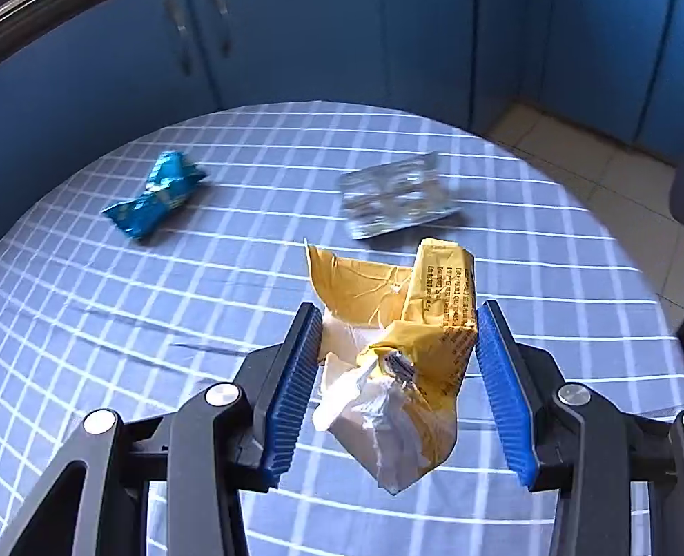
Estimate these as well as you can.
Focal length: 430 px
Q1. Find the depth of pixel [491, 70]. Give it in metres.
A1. 1.082 metres

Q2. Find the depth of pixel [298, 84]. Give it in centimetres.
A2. 64.5 centimetres

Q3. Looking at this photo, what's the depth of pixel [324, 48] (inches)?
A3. 25.1 inches

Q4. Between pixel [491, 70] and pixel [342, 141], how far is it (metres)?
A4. 0.986 metres

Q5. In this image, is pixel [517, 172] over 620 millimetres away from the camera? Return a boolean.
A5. False

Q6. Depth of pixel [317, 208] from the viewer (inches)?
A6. 11.7 inches

